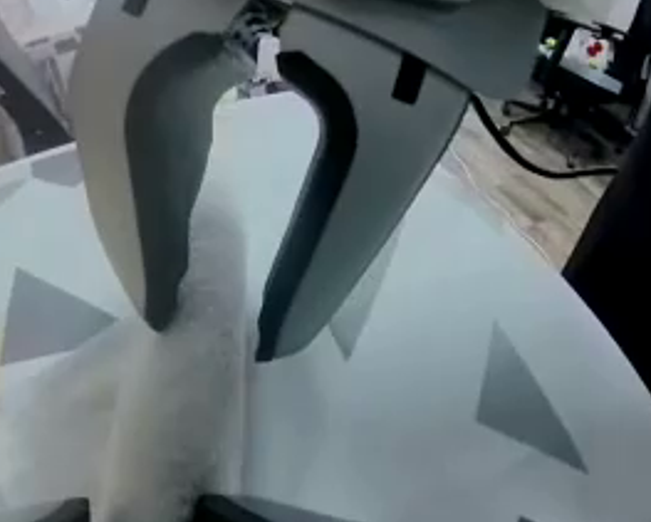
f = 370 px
[request] Along the viewing direction, how far away is the white towel at (191, 387)? (in cm) Answer in a sentence.
[reply] It's 11.2 centimeters away.
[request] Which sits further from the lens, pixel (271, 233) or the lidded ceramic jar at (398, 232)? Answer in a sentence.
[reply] The camera can't see the lidded ceramic jar from here.
[request] Which is farther from the spot the photo was taken from, pixel (337, 327) or pixel (55, 35)? Answer in a sentence.
[reply] It would be pixel (55, 35).
[request] What is the distance between the camera and pixel (23, 493)? (in cm) Answer in a sentence.
[reply] It's about 9.5 centimeters away.
